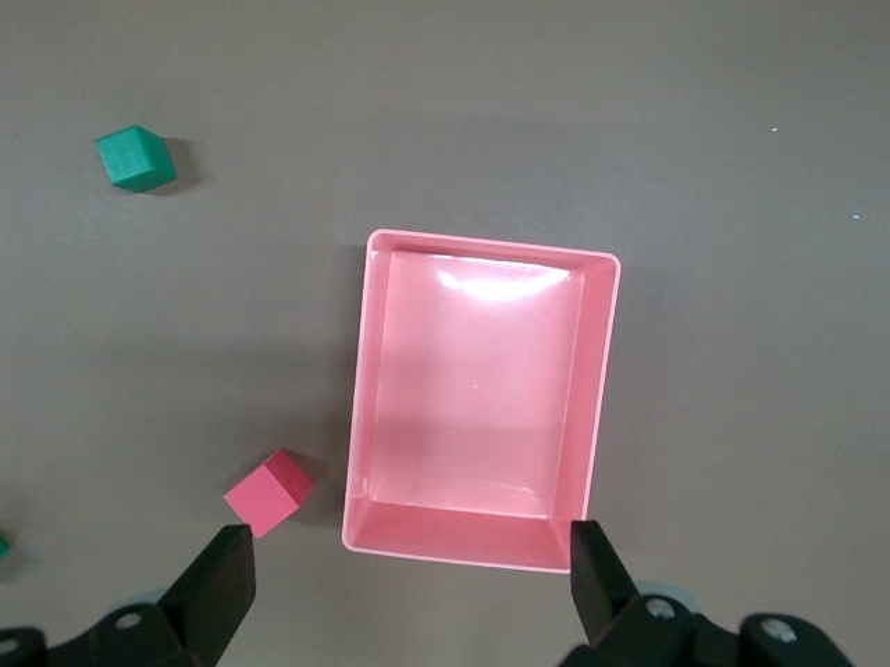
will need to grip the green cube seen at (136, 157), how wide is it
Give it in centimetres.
I'd say 6.9 cm.
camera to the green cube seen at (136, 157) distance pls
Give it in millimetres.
Roughly 551 mm from the viewpoint.
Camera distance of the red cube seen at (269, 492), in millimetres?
570 mm from the camera.
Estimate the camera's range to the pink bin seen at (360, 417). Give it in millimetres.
That's 553 mm.
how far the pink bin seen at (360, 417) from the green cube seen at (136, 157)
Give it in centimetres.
About 35.5 cm, straight-line.
